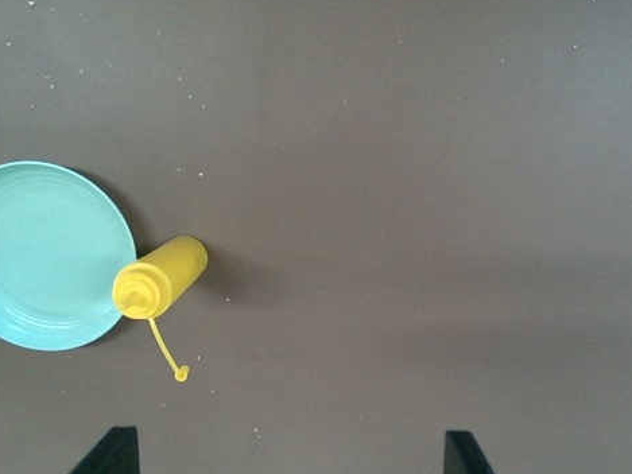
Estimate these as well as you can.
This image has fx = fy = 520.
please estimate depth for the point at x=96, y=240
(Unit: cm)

54.8 cm

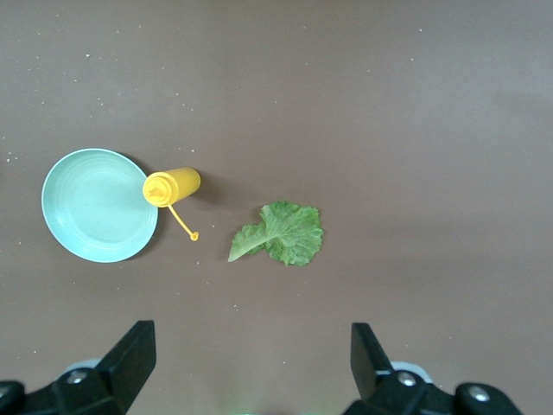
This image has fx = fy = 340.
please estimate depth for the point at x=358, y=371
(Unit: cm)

13.5 cm

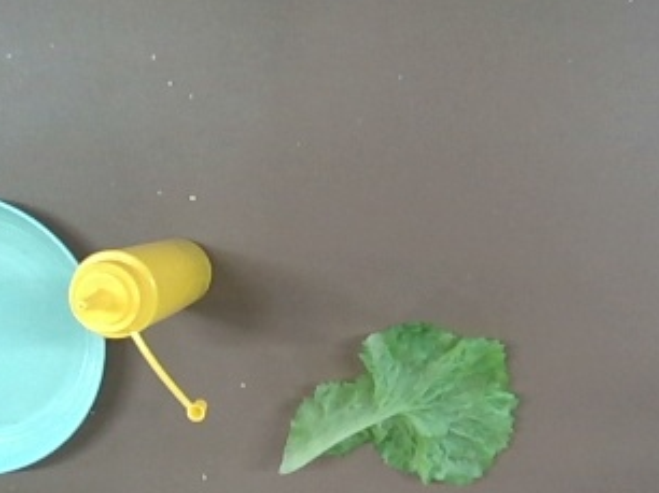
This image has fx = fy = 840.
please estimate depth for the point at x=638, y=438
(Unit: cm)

57.7 cm

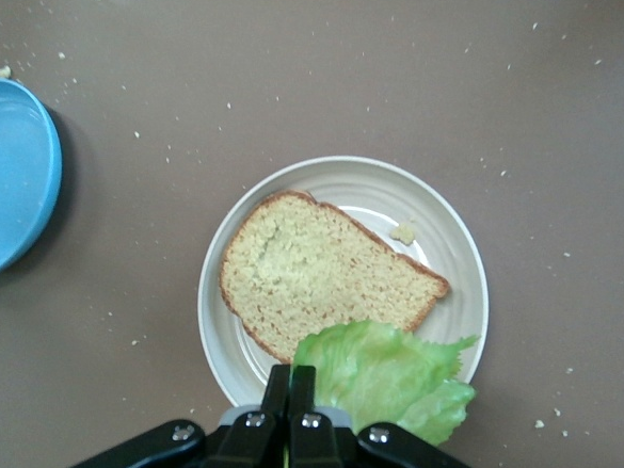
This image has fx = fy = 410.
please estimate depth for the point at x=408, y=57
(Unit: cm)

31.3 cm

